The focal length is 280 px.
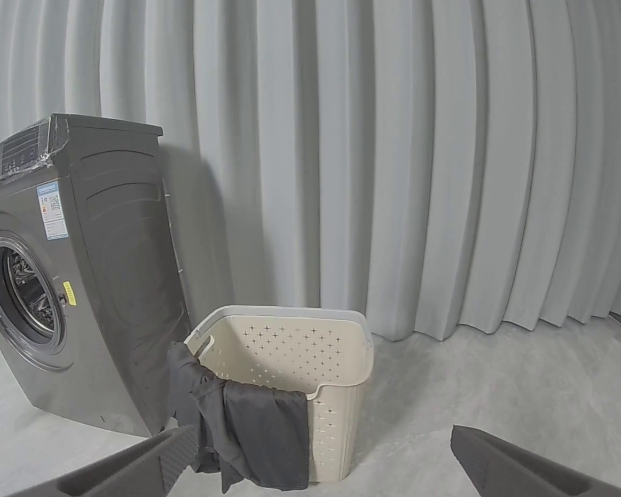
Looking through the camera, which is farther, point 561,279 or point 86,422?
point 561,279

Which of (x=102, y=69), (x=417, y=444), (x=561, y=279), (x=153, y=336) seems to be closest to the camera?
(x=417, y=444)

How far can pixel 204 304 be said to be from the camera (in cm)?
104.8

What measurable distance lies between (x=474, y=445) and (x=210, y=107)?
1017mm

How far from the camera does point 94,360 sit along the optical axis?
531 millimetres

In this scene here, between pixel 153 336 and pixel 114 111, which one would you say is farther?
pixel 114 111

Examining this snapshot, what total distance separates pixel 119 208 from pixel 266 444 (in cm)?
61.9

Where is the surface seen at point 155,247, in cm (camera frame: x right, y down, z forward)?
(-44.6, -1.2, 74.5)

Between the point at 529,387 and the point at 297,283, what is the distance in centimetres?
93.6

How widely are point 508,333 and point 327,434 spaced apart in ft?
3.519

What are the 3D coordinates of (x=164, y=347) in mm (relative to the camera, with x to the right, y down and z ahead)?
(-441, 286, 740)

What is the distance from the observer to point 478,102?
79.8cm

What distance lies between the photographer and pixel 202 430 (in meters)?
0.423

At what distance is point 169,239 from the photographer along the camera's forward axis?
827 mm

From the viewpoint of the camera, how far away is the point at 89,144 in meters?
0.489

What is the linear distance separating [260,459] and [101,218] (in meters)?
0.611

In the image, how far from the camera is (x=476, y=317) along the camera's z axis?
41.50 inches

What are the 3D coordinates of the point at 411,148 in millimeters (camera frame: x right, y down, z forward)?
(325, -332, 864)

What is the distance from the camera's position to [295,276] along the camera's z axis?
0.989 metres

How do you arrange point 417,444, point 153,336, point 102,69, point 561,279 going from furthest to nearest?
point 561,279 > point 102,69 > point 153,336 > point 417,444

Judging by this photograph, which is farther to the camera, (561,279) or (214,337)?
(561,279)

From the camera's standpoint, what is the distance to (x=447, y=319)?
3.311 ft

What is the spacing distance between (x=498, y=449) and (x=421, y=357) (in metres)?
1.043
